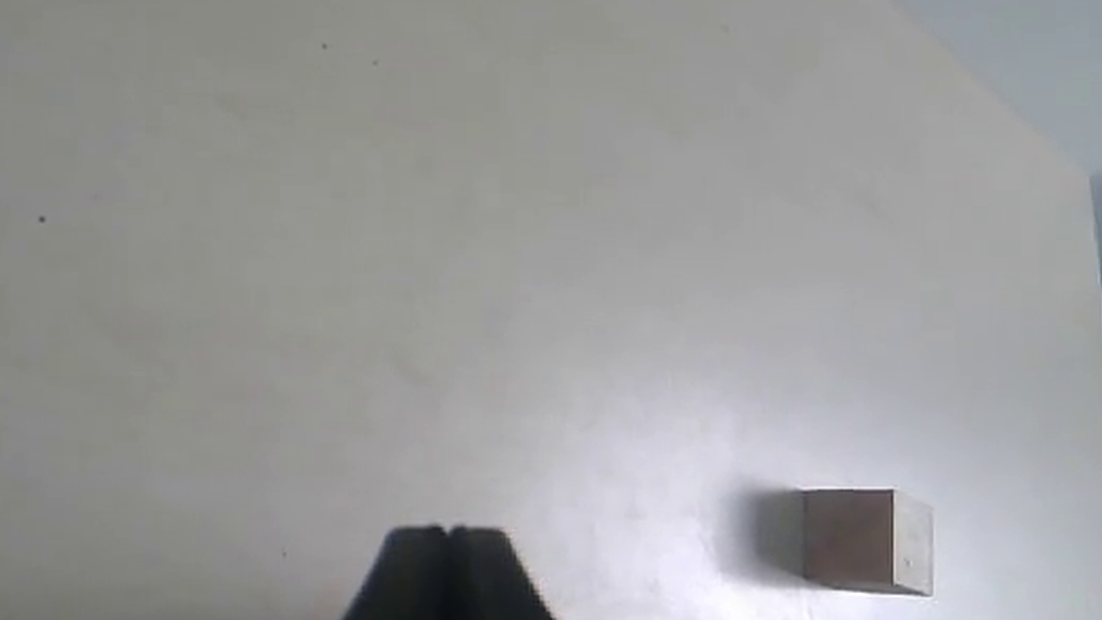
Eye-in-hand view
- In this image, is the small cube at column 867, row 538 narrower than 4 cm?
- no
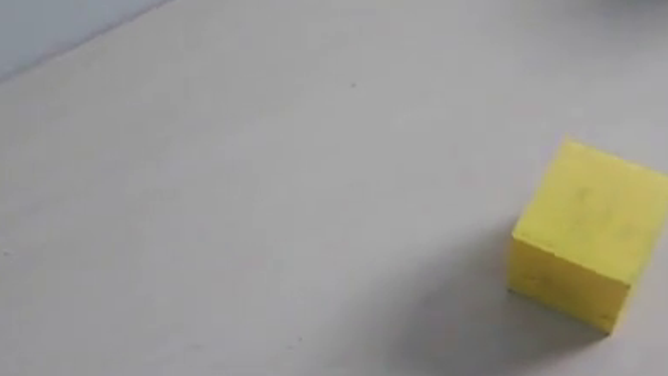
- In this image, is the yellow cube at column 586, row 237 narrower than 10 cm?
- yes
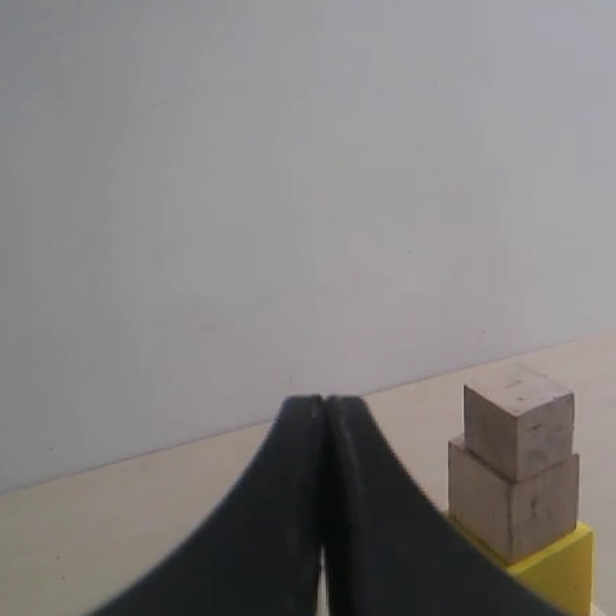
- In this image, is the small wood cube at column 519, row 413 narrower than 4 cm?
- no
